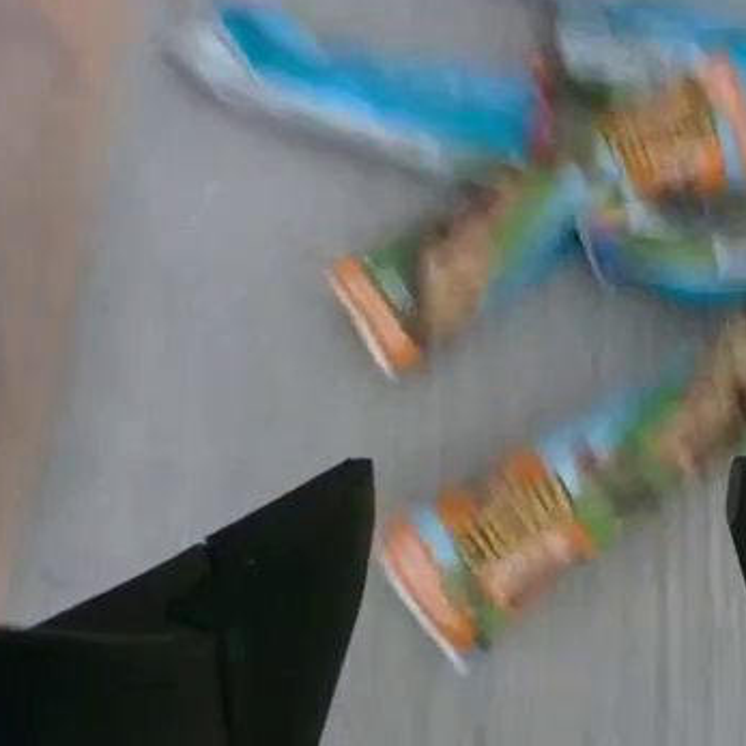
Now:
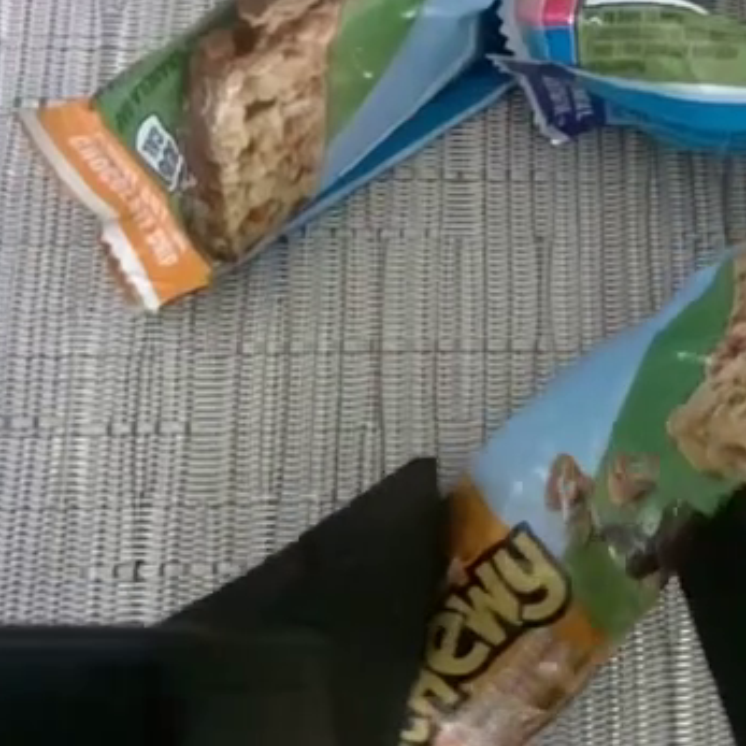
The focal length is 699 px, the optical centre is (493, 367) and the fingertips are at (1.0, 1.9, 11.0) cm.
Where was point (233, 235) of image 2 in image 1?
[433, 335]
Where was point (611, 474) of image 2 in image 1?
[614, 463]
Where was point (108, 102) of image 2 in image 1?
[368, 260]
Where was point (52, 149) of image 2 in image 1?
[340, 282]
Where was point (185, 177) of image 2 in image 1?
[408, 303]
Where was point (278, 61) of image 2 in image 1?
[461, 245]
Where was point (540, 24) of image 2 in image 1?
[602, 239]
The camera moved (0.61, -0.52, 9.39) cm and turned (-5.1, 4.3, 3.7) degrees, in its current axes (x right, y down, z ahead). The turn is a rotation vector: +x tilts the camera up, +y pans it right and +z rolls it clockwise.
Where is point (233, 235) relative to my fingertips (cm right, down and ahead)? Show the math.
Same point in image 1: (433, 335)
Lens distortion: small
Corrected for the turn = (433, 335) rotated by (5.1, -4.3, -3.7) degrees = (375, 277)
Disparity in x = 375 - 233 = 142 px
Pixels from centre = 375 - 493 = -118 px
Depth = (focal length * move right - pixels from centre * move ahead) / disparity = (699 * 0.61 - (-118) * 9.39) / 142 = (426.39 - (-1108.02)) / 142 = 1534.41 / 142 = 10.8 cm
Right of the camera = (x - centre x) * depth / focal length = (233 - 493) * 10.8 / 699 = -4.0 cm
Down from the camera = (y - centre y) * depth / focal length = (235 - 367) * 10.8 / 699 = -2.0 cm
From the fingertips = (right, down, depth) - fingertips = (-4.0, -2.0, 10.8) - (1.0, 1.9, 11.0) = (-5.0, -3.9, -0.2) cm
Would the fingertips close on that exact spot? no
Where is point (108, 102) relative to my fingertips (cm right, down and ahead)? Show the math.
Same point in image 1: (368, 260)
Lens distortion: small
Corrected for the turn = (368, 260) rotated by (5.1, -4.3, -3.7) degrees = (301, 203)
Disparity in x = 301 - 108 = 193 px
Pixels from centre = 301 - 493 = -192 px
Depth = (focal length * move right - pixels from centre * move ahead) / disparity = (699 * 0.61 - (-192) * 9.39) / 193 = (426.39 - (-1802.88)) / 193 = 2229.27 / 193 = 11.6 cm
Right of the camera ≈ -6.5 cm
Down from the camera ≈ -4.5 cm
From the fingertips = (right, down, depth) - fingertips = (-6.5, -4.5, 11.6) - (1.0, 1.9, 11.0) = (-7.5, -6.4, 0.6) cm
Would the fingertips close on that exact spot? no
